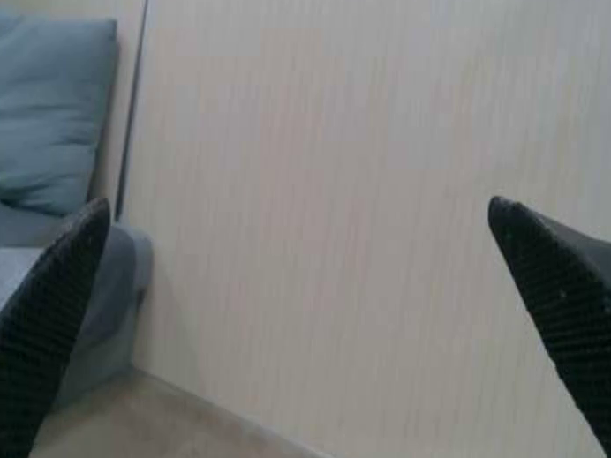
(1) Which one is more in the foreground, point (480, 97) or point (158, 252)?
Solution: point (480, 97)
(2) Point (445, 55) is less than 2000mm from camera, true? Reply YES or NO.
Solution: YES.
(3) How far does point (177, 272) lie from the point of view of this shot (mm)?
Solution: Maybe 1075mm.
(4) What distance is point (120, 283) from the camera at (mm)?
Solution: It's about 973mm away.
(5) Of point (518, 51) and point (195, 37), which has the smaller depth?
Solution: That would be point (518, 51).
